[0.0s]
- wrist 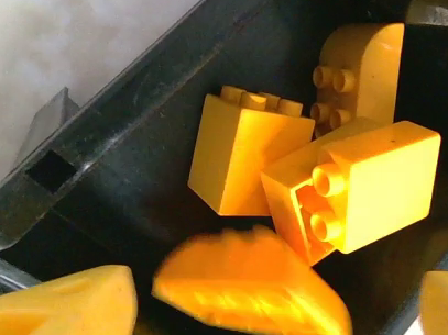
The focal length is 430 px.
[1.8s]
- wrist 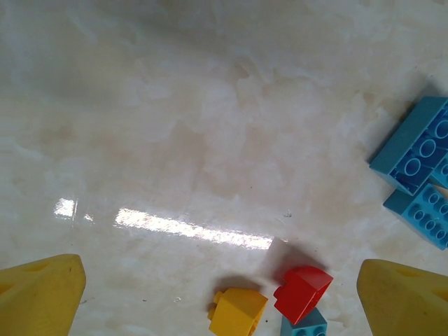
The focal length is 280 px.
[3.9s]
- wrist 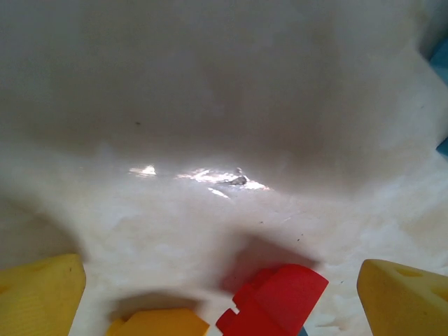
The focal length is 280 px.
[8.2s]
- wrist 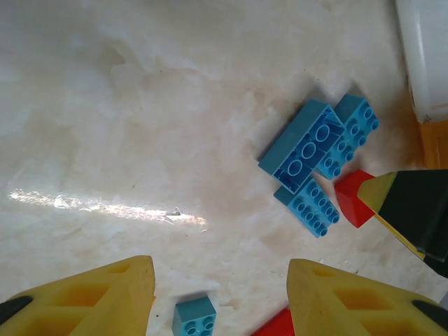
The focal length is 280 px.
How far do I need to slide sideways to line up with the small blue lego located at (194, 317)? Left: 2.2 cm.
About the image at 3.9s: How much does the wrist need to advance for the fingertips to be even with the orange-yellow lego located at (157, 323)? About 0.5 cm.
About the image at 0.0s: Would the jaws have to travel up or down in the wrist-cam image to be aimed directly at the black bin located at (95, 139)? Up.
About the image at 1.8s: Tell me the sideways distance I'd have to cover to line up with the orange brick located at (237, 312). Right: 1.2 cm.
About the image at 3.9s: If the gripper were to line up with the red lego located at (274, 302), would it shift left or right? Right.
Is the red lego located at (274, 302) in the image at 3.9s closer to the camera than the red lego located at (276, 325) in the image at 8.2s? Yes.
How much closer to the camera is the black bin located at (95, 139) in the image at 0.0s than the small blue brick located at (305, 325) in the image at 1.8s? 13.1 cm.
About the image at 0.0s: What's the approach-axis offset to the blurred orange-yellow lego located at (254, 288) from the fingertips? About 3.0 cm.
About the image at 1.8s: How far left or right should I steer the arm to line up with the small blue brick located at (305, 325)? Right: 6.8 cm.
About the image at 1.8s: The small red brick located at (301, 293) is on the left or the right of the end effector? Right.
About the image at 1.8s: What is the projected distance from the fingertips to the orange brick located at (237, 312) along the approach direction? About 6.3 cm.
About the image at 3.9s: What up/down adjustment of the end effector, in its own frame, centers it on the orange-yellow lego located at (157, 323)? Down: 3.6 cm.
